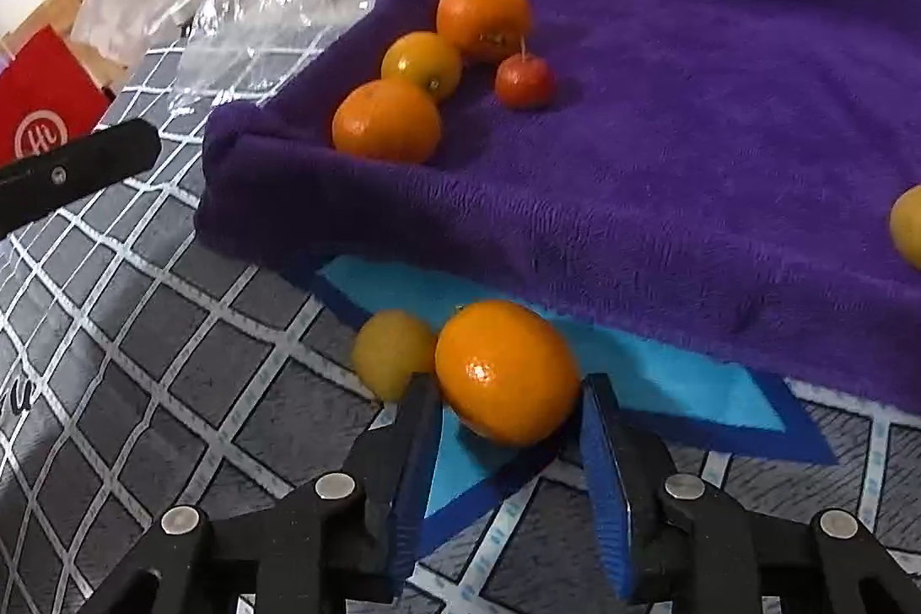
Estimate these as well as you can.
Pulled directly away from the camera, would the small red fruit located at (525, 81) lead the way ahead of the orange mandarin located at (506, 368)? yes
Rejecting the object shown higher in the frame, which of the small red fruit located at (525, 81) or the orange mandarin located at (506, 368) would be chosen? the orange mandarin
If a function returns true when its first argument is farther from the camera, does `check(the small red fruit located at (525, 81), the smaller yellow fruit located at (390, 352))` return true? yes
